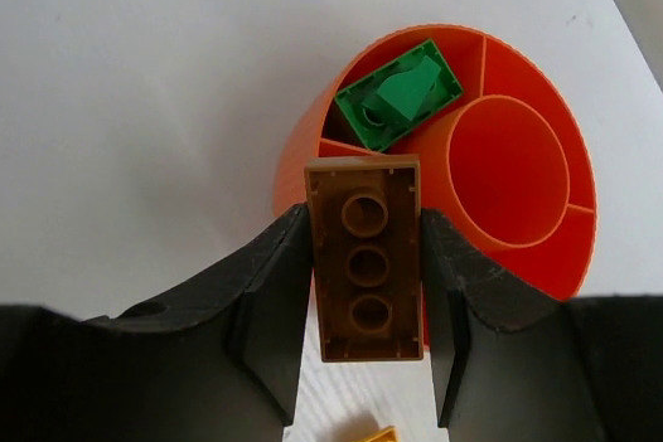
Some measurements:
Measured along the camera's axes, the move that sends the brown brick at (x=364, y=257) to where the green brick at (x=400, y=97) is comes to 0.01 m to the right, 0.05 m up and 0.06 m forward.
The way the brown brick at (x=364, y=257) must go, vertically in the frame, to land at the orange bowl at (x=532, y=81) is up.
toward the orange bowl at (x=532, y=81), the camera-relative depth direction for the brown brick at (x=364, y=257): farther
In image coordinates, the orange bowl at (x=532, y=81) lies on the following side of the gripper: right.
